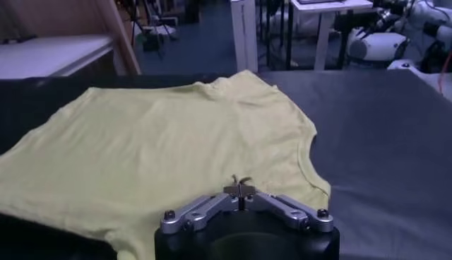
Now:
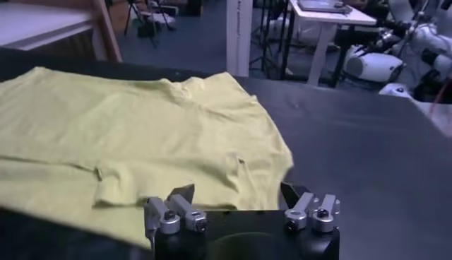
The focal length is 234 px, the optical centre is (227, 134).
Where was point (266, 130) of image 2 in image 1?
[290, 110]
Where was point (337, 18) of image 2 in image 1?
[335, 7]
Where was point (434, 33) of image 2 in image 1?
[431, 6]
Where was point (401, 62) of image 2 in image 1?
[405, 38]
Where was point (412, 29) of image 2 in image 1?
[410, 5]
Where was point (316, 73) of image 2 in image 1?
[321, 60]
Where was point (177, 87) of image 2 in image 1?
[209, 87]
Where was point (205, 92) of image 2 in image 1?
[233, 88]
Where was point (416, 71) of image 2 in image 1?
[420, 44]
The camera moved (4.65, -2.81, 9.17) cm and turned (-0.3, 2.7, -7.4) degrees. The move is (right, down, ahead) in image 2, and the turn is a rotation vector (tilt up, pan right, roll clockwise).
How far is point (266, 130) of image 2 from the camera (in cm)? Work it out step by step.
In image 1: (290, 110)
Lens distortion: small
With the camera's turn undone = (290, 110) rotated by (0.3, -2.7, 7.4) degrees = (281, 117)
Shift in x = 281 - 266 = 15 px
Pixels from centre = 281 - 227 = 54 px
Depth = (focal length * move right - pixels from centre * move ahead) / shift = (234 * 4.65 - 54 * 9.17) / 15 = (1088.1 - 495.18) / 15 = 592.92 / 15 = 39.5 cm
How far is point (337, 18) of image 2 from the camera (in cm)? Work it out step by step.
In image 1: (335, 7)
Lens distortion: small
With the camera's turn undone = (335, 7) rotated by (0.3, -2.7, 7.4) degrees = (337, 22)
Shift in y = 22 - 18 = 4 px, too small to triangulate
Depth by eye ~ 112.9 cm
